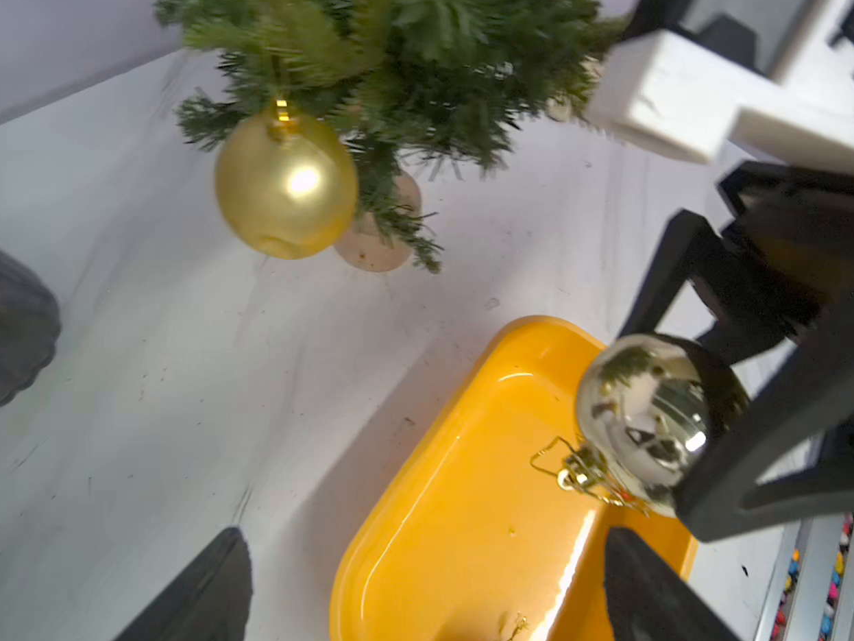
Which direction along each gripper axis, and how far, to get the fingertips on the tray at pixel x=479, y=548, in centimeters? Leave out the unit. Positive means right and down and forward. [3, 20, 14]
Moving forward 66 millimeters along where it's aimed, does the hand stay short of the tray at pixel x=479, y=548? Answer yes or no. Yes
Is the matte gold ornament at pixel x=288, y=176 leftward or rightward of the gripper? left
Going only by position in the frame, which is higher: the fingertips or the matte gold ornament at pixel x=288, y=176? The matte gold ornament at pixel x=288, y=176
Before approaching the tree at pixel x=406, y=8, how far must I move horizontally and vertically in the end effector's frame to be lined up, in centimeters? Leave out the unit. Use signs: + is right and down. [-1, -10]
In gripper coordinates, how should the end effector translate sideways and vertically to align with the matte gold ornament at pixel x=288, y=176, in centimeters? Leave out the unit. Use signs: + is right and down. [-6, -5]
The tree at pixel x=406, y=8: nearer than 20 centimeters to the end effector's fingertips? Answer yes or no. Yes
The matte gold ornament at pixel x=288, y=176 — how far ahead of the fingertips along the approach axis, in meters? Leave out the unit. 0.11
